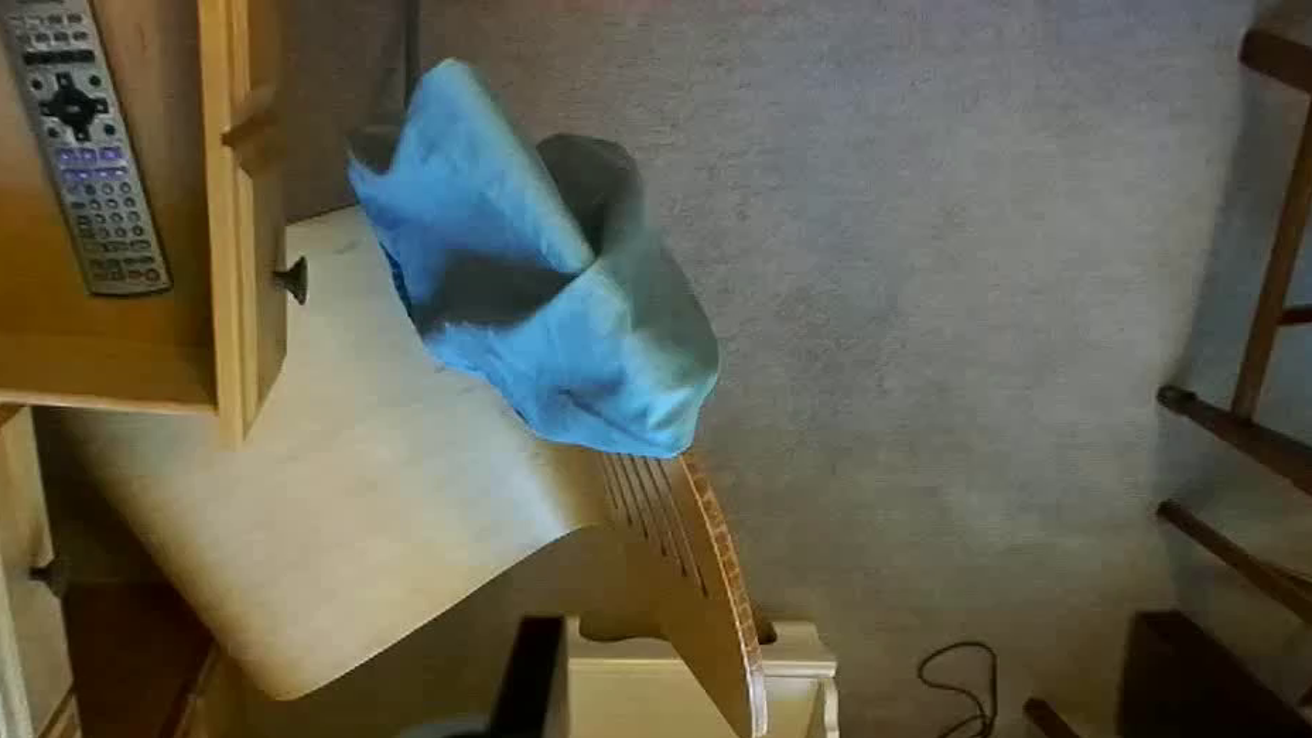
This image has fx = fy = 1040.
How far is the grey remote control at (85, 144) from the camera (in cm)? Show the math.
True size ≈ 5.4 cm
Opposite edges: (44, 157), (128, 131)
Apparent size = √((128 − 44)² + (157 − 131)²) = 88 px
Depth = focal length × true size / apparent size = 1040 × 5.4 / 88 = 63.8 cm
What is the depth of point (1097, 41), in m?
1.326
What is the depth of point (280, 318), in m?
0.695
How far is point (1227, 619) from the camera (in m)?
1.812
